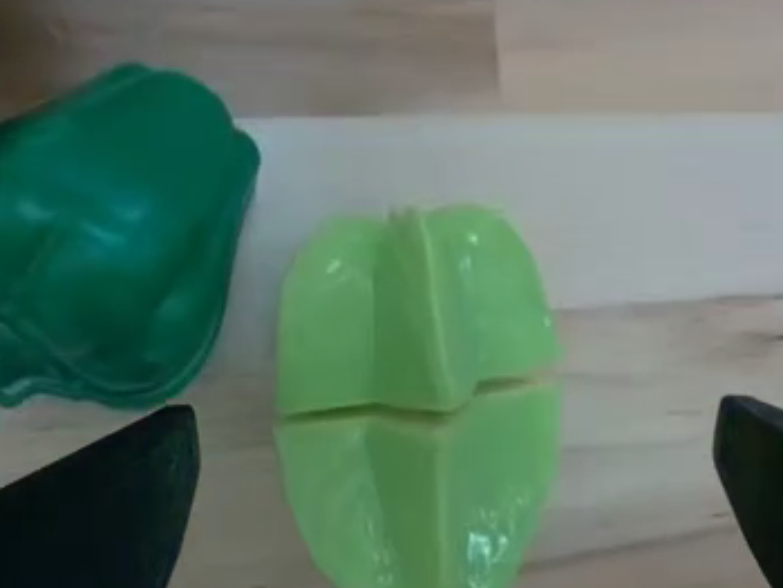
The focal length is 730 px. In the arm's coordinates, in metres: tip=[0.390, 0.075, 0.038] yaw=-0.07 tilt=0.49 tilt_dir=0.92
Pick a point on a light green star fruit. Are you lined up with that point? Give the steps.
Light green star fruit: at (421, 416)
Spot straight below the gripper: (441, 429)
Offset right in the picture ≈ -0.003 m
Offset up in the picture ≈ 0.002 m
Picture right, in the arm's axes = (cos(yaw), sin(yaw)) = (cos(-0.07), sin(-0.07)) = (0.998, -0.070)
Picture up, in the arm's axes = (-sin(yaw), cos(yaw)) = (0.070, 0.998)
Move = offset right × picture right + offset up × picture up = -0.003 × (0.998, -0.070) + 0.002 × (0.070, 0.998) = (-0.003, 0.002) m
Target = tip + move = (0.390, 0.075) + (-0.003, 0.002) = (0.387, 0.077) m
Length of the move = √((-0.003)² + 0.002²) = 0.004 m
Lined up (within 0.02 m)? 0.004 < 0.02, so yes
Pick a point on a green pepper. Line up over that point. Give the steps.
Green pepper: at (86, 233)
Spot straight below the gripper: (441, 429)
Offset right in the picture ≈ -0.053 m
Offset up in the picture ≈ 0.029 m
Picture right, in the arm's axes = (cos(yaw), sin(yaw)) = (cos(-0.07), sin(-0.07)) = (0.998, -0.070)
Picture up, in the arm's axes = (-sin(yaw), cos(yaw)) = (0.070, 0.998)
Move = offset right × picture right + offset up × picture up = -0.053 × (0.998, -0.070) + 0.029 × (0.070, 0.998) = (-0.051, 0.033) m
Target = tip + move = (0.390, 0.075) + (-0.051, 0.033) = (0.339, 0.108) m
Length of the move = √((-0.051)² + 0.033²) = 0.061 m
Lined up to begin with (within 0.02 m)? 0.061 ≥ 0.02, so no
